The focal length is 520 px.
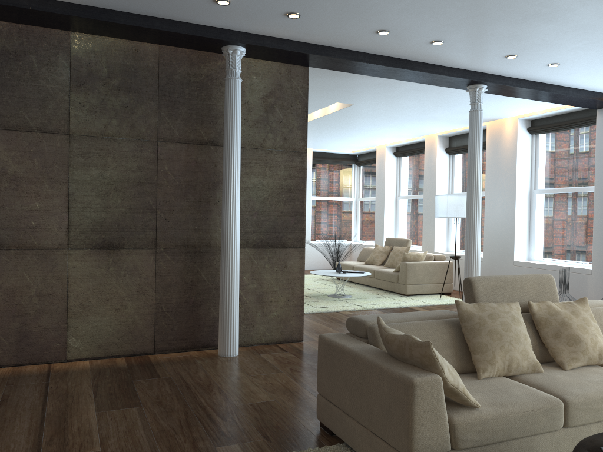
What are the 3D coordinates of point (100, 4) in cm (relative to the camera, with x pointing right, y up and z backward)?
(-161, 178, -419)

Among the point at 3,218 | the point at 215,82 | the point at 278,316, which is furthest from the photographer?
the point at 278,316

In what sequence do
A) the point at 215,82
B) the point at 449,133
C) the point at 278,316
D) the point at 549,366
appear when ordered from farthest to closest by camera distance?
the point at 449,133 → the point at 278,316 → the point at 215,82 → the point at 549,366

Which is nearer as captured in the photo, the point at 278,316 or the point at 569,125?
the point at 278,316

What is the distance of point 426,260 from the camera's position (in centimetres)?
926

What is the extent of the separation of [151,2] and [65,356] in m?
3.09

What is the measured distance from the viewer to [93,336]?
4692 millimetres

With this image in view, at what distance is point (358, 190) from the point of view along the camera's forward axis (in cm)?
1387

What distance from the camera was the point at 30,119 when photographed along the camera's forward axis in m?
4.45

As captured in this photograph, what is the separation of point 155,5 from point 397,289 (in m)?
6.30

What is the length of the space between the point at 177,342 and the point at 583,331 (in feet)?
11.3

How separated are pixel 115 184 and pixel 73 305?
1.14m

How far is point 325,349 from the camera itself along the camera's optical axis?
3193mm

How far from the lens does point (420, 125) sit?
926cm

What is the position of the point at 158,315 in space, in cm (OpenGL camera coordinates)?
(-135, -85, -492)

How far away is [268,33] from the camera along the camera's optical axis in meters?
4.78

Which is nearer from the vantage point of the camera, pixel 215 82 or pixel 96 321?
pixel 96 321

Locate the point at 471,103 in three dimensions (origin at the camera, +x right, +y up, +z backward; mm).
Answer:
(1991, 1427, -6100)

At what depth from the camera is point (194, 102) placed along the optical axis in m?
5.01

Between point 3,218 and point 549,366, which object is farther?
point 3,218

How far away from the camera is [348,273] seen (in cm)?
863

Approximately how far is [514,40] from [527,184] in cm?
432

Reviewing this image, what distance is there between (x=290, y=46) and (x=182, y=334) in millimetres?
2937
